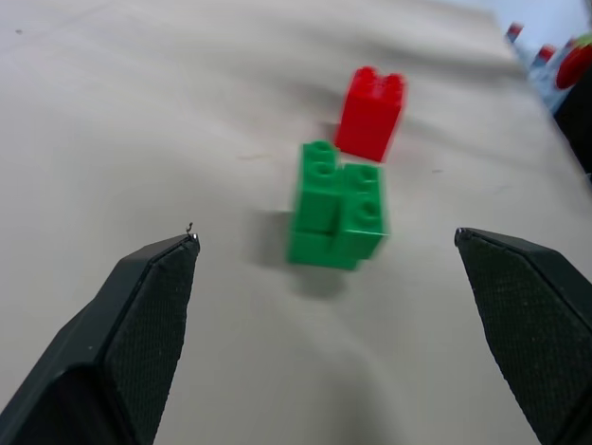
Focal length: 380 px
Determine the distance from point column 243, row 250 to point column 109, row 303. In cm, please. Answer in a sentence.
Answer: The straight-line distance between point column 243, row 250 and point column 109, row 303 is 9.4 centimetres.
Estimate how far from the lens point column 109, row 303 is. In cm, please. Answer in a sentence.
Answer: From the viewpoint of this photo, point column 109, row 303 is 6.5 centimetres away.
How far back from the lens is point column 233, row 138 in cm? Answer in a sentence.
Answer: Point column 233, row 138 has a depth from the camera of 21.5 centimetres.
Is point column 243, row 250 or point column 528, row 282 the nearer one? Answer in a sentence.
Answer: In this photo, of point column 243, row 250 and point column 528, row 282, the one closer to the camera is point column 528, row 282.
Which of these two is further from the camera: point column 355, row 305, point column 365, row 103? Answer in a sentence.
Answer: Given point column 355, row 305 and point column 365, row 103, the farther one from the lens is point column 365, row 103.
